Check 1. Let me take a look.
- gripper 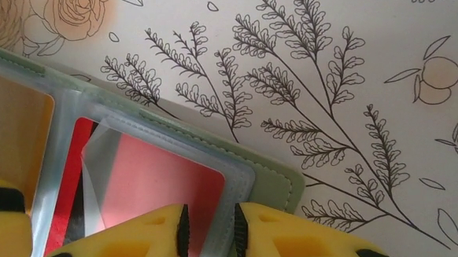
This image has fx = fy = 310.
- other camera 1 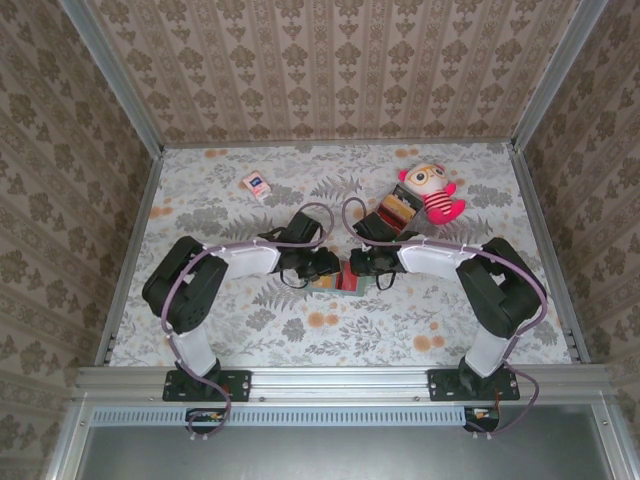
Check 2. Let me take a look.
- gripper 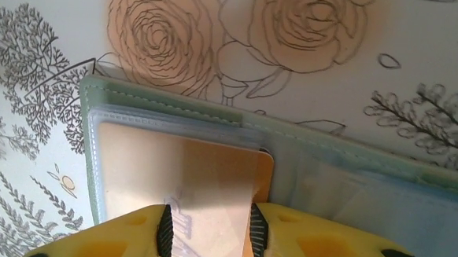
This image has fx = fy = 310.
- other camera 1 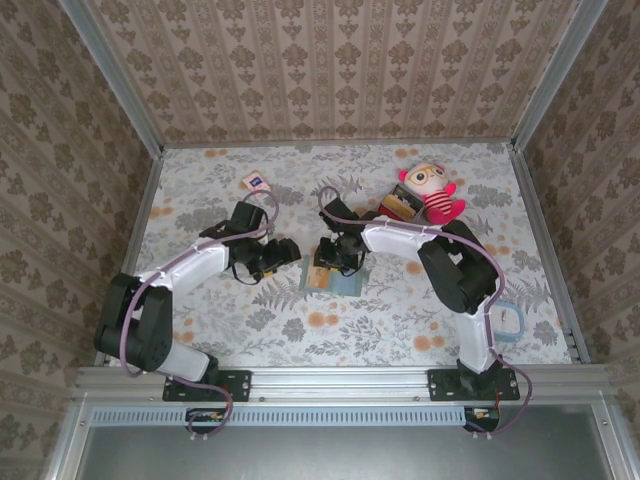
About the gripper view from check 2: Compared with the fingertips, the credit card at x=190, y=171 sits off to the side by 0.007 meters left.
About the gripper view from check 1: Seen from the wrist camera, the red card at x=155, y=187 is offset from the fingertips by 0.019 meters left.
